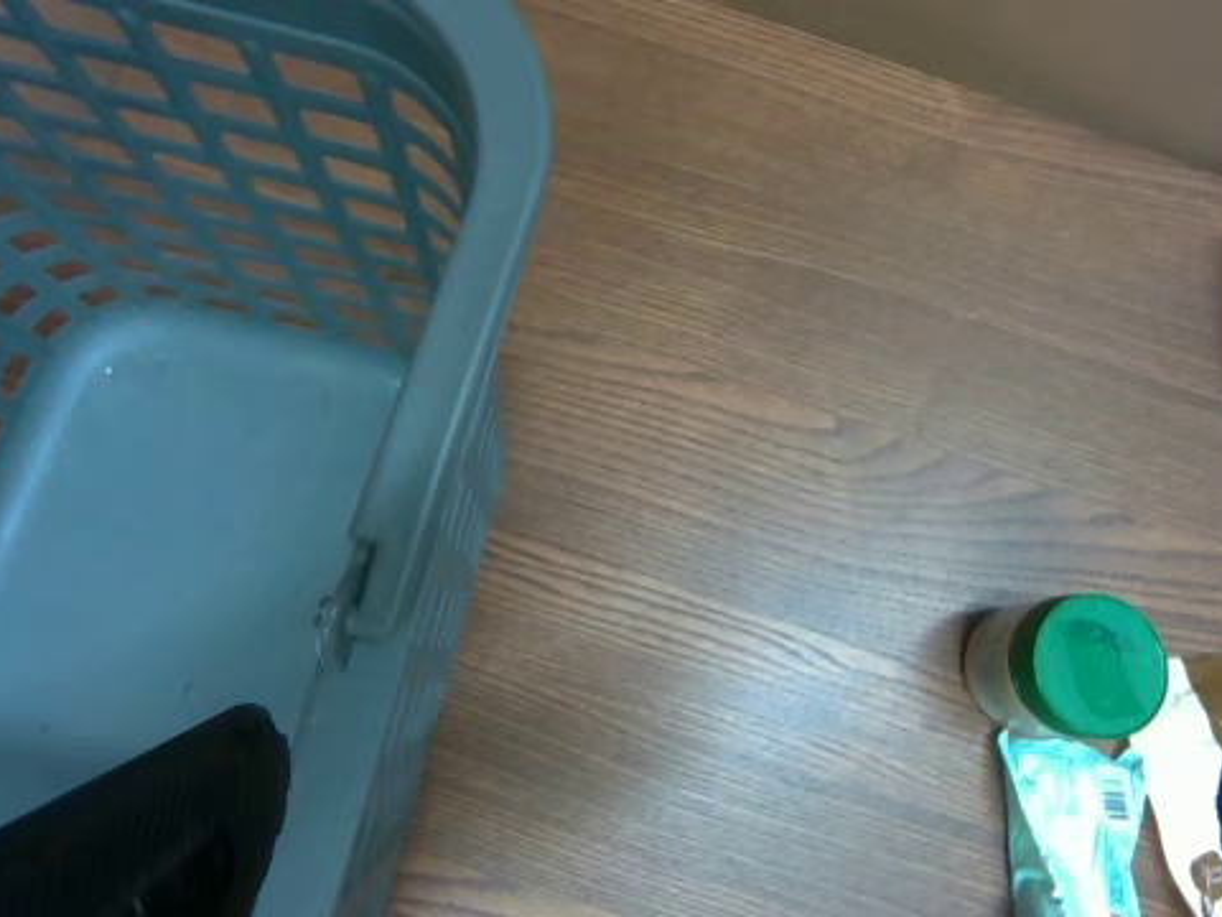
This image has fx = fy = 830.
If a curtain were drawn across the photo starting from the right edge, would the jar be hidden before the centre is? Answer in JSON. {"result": "yes"}
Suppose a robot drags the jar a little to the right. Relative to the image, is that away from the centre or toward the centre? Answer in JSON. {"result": "away from the centre"}
